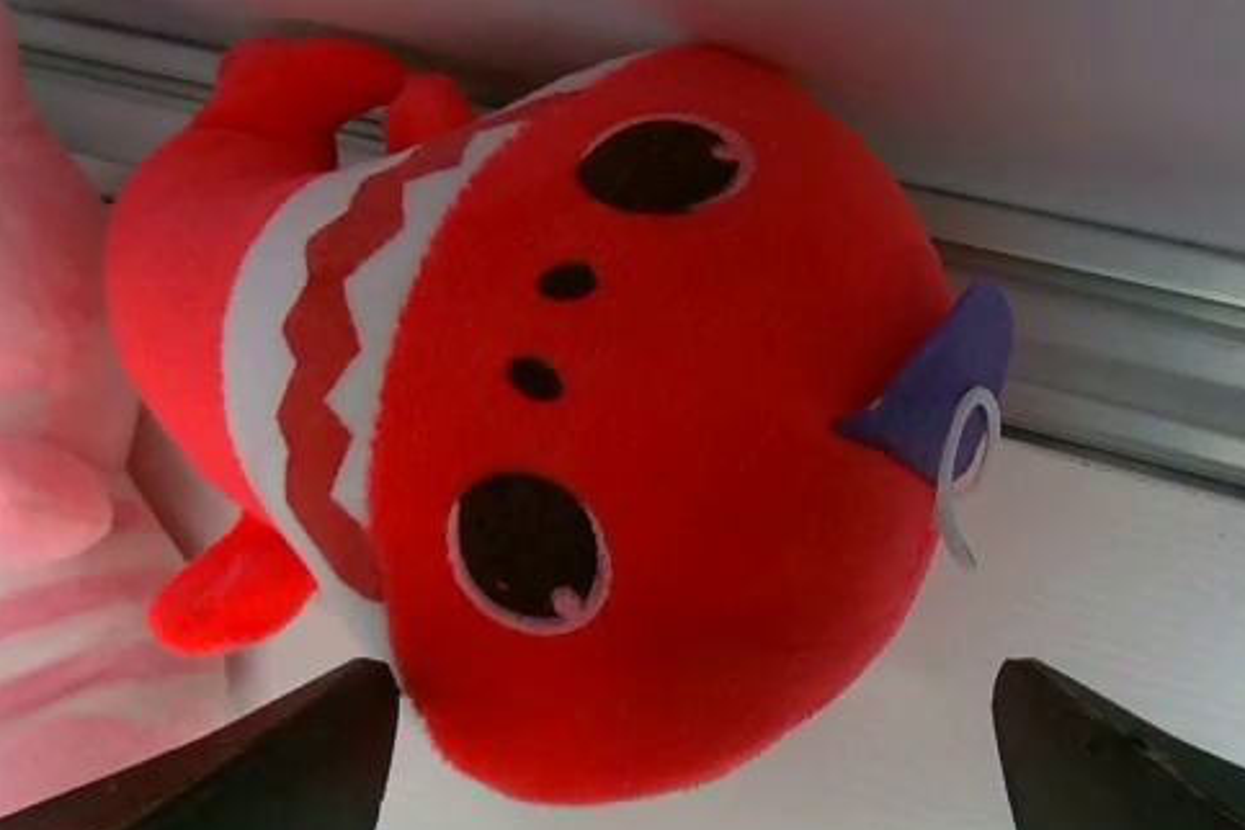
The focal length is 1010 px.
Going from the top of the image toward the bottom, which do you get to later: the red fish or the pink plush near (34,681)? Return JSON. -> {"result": "the pink plush"}
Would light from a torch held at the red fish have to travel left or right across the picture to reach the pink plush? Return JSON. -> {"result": "left"}
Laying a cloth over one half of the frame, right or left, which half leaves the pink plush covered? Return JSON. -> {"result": "left"}
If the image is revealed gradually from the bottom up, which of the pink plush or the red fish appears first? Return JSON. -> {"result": "the pink plush"}
